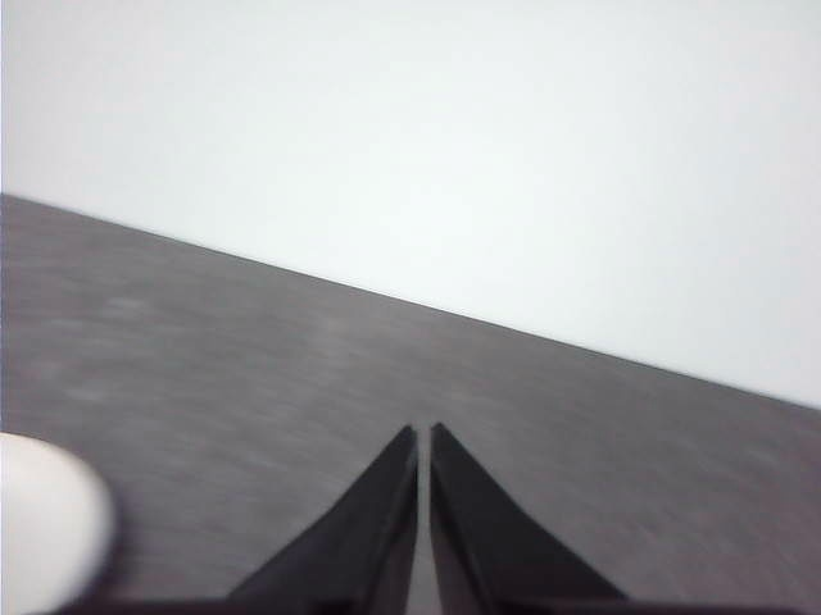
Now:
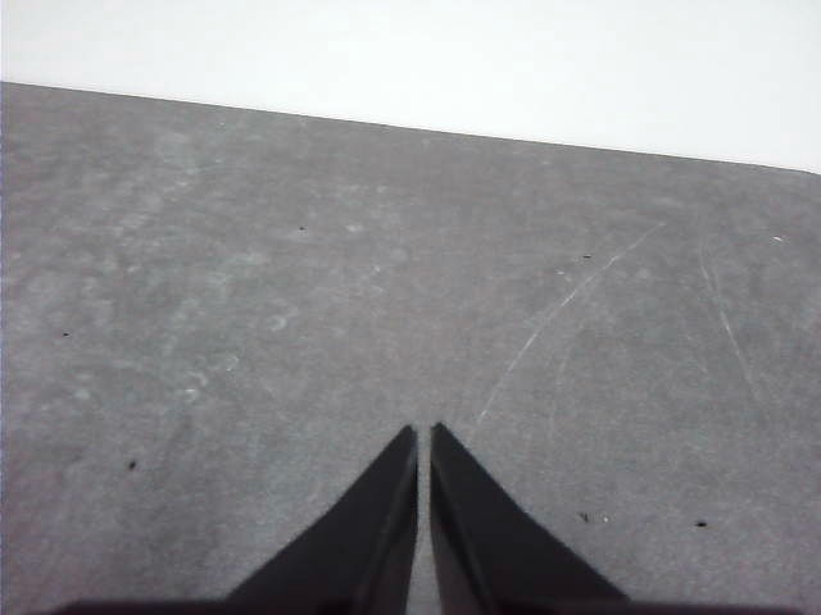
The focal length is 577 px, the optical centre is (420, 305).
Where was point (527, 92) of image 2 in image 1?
[642, 324]
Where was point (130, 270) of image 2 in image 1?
[281, 469]
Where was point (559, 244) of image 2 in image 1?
[653, 499]
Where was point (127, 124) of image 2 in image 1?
[296, 307]
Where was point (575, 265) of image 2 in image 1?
[665, 530]
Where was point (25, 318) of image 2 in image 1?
[200, 507]
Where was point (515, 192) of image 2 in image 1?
[617, 427]
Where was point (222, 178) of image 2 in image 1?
[363, 376]
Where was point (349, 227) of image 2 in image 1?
hidden
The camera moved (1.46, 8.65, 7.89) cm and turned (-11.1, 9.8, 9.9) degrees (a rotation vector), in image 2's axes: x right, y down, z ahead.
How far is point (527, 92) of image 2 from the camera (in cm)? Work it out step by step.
Same point in image 1: (642, 324)
Lens distortion: small
With the camera's turn undone = (642, 324) rotated by (11.1, -9.8, -9.9) degrees = (528, 184)
Shift in y = 184 - 92 = 92 px
Pixels from centre = 184 - 305 = -121 px
Depth = (focal length * move down - pixels from centre * move ahead) / shift = (577 * 8.65 - (-121) * 7.89) / 92 = (4991.05 - (-954.69)) / 92 = 5945.74 / 92 = 64.6 cm
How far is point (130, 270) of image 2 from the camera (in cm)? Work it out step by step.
Same point in image 1: (281, 469)
Lens distortion: small
With the camera's turn undone = (281, 469) rotated by (11.1, -9.8, -9.9) degrees = (201, 389)
Shift in y = 389 - 270 = 119 px
Pixels from centre = 389 - 305 = 84 px
Depth = (focal length * move down - pixels from centre * move ahead) / shift = (577 * 8.65 - 84 * 7.89) / 119 = (4991.05 - 662.76) / 119 = 4328.29 / 119 = 36.4 cm
